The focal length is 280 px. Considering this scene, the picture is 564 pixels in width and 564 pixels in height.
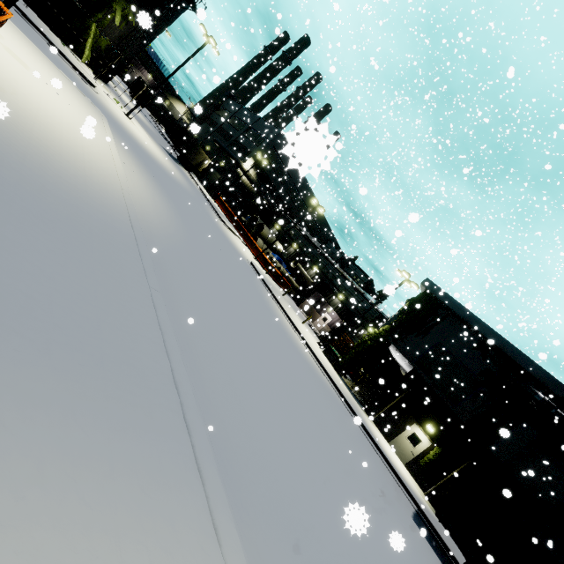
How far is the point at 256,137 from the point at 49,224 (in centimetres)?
4774

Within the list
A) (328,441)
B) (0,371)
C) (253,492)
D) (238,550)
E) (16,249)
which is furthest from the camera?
(328,441)

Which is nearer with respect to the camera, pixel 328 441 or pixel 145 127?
pixel 328 441

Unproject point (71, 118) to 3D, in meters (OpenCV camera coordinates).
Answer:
(-7.42, -5.77, 9.96)

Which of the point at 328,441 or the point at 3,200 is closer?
the point at 3,200

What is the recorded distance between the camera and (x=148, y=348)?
457cm

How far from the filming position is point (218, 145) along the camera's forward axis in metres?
47.9

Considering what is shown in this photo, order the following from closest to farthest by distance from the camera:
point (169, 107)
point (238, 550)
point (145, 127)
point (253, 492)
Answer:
1. point (238, 550)
2. point (253, 492)
3. point (145, 127)
4. point (169, 107)

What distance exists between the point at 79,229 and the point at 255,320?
8819mm

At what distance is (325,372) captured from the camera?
19.3 meters

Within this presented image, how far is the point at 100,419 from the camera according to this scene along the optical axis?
3.04 meters

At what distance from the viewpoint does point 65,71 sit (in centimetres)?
1644

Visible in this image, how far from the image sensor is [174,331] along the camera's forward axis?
20.0 ft

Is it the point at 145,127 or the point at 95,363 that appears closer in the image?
the point at 95,363

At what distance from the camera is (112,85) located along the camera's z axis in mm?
35375

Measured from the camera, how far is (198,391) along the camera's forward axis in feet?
17.8

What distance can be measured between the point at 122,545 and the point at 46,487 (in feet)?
2.67

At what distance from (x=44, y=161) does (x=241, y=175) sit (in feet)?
130

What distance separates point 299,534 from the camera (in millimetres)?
4992

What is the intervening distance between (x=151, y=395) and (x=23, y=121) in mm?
7240

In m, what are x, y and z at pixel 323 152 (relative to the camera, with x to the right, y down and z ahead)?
(0.13, -0.39, 0.84)

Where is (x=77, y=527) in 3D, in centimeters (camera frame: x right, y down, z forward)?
(-163, 195, 224)

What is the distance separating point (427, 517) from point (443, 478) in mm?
5142
